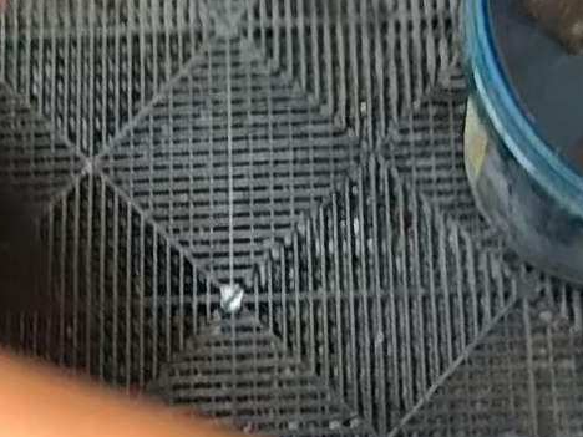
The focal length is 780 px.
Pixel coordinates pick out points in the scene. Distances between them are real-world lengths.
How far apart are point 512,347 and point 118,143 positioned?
444 mm

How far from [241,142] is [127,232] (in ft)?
0.473

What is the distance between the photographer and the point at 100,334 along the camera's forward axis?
0.769 m

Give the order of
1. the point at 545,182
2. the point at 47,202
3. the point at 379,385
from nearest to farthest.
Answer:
1. the point at 545,182
2. the point at 379,385
3. the point at 47,202

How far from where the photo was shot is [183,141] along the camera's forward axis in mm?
815

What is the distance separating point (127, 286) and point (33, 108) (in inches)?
8.49

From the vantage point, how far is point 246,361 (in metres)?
0.752

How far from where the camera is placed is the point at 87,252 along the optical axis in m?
0.793

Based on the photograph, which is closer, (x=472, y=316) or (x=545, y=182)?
(x=545, y=182)

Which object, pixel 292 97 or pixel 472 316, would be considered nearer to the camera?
pixel 472 316

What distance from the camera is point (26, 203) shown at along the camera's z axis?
807mm

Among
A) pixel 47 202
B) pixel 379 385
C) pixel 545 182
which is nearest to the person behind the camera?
pixel 545 182

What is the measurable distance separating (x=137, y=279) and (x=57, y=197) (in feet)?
0.389

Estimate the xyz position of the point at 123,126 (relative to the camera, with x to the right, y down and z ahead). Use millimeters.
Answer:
(-170, -94, 827)

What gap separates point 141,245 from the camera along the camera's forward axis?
0.792 metres

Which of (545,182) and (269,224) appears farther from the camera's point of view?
(269,224)

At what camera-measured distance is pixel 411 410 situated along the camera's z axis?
0.727 m

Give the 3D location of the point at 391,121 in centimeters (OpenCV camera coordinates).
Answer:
(10.2, -9.9, 79.3)

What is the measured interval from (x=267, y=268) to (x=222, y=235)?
2.23 inches

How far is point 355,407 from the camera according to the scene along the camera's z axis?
0.732m

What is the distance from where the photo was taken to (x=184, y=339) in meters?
0.762

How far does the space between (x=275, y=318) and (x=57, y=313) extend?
20.9 cm

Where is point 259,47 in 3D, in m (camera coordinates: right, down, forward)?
(-0.032, -0.177, 0.828)
